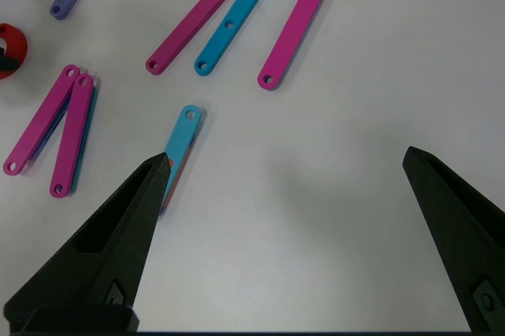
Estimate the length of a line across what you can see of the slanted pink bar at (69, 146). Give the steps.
Actual span ≈ 12.9 cm
Edges: (58, 197), (86, 73)
Span in pixels = √((86 − 58)² + (197 − 73)²) = 127 px
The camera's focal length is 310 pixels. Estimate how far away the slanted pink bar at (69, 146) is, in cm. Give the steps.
Distance = focal length × actual span ÷ span in pixels = 310 × 12.9 ÷ 127 = 31.5 cm
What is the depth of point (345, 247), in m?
0.256
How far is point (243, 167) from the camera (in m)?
0.282
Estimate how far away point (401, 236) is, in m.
0.252
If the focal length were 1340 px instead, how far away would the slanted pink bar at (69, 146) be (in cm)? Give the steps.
Distance = focal length × actual span ÷ span in pixels = 1340 × 12.9 ÷ 127 = 136.1 cm
